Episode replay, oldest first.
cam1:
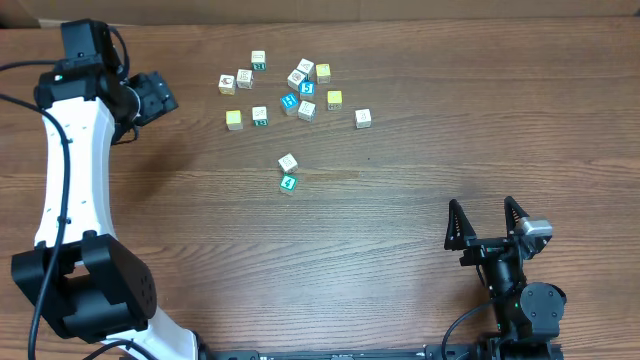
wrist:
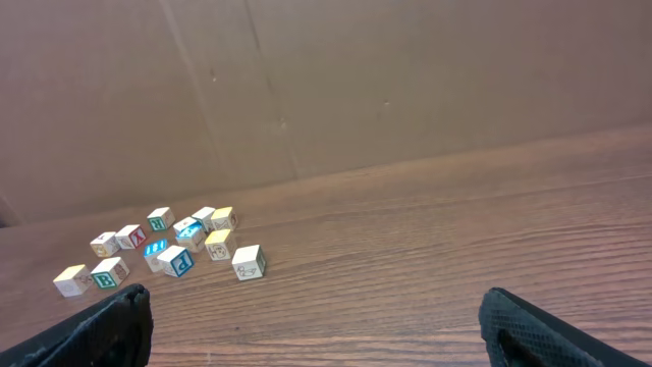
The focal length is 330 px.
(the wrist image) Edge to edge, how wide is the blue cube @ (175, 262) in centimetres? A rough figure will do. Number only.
4
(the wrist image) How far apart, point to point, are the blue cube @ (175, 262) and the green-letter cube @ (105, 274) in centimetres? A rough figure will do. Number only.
11
